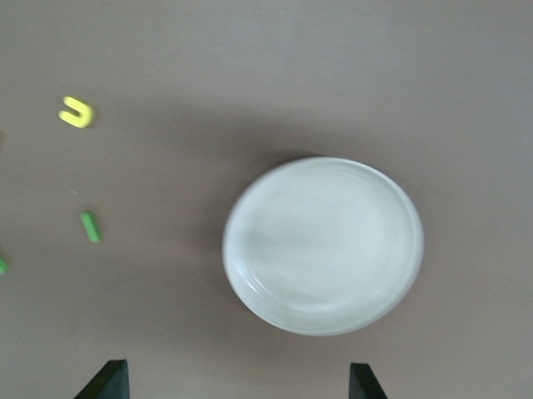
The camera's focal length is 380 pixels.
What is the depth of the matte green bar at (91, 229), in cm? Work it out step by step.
Physical span ≈ 3.4 cm
Opposite edges: (86, 212), (96, 242)
Apparent span = √((96 − 86)² + (242 − 212)²) = 32 px
Depth = focal length × physical span / apparent span = 380 × 3.4 / 32 = 40.4 cm
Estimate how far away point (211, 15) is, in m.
0.32
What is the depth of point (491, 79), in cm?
33.8
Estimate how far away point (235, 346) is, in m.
0.45
